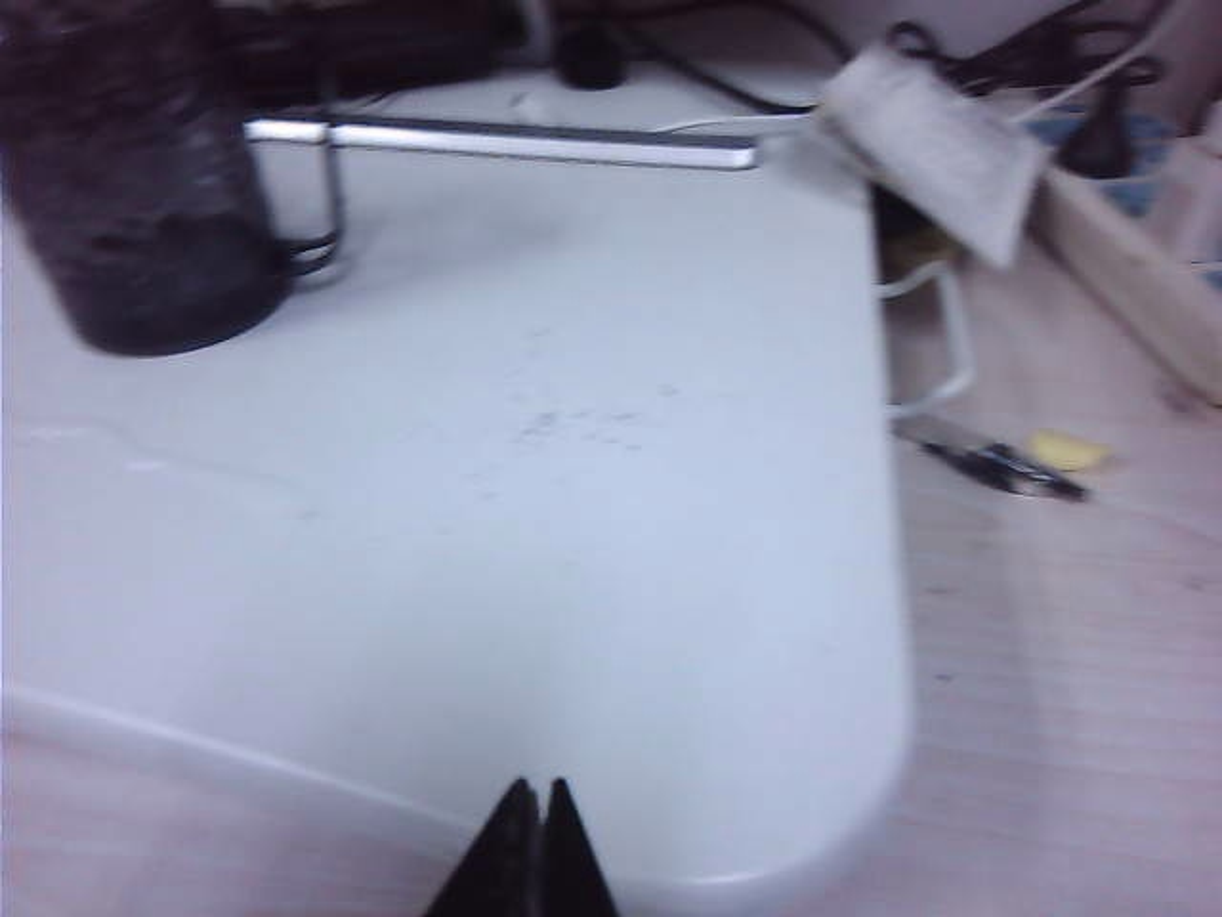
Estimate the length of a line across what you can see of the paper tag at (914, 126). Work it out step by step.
Actual size ≈ 10.7 cm
Endpoints: (840, 70), (1026, 211)
Size in pixels = sqrt((1026 - 840)^2 + (211 - 70)^2) = 233 px
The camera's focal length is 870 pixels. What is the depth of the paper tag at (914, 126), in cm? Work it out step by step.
Depth = focal length * actual size / size in pixels = 870 * 10.7 / 233 = 40.0 cm
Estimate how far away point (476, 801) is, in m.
0.162
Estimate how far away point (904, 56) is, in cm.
45.0
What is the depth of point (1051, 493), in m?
0.302
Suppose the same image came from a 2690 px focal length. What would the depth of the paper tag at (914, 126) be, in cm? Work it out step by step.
Depth = focal length * actual size / size in pixels = 2690 * 10.7 / 233 = 123.5 cm
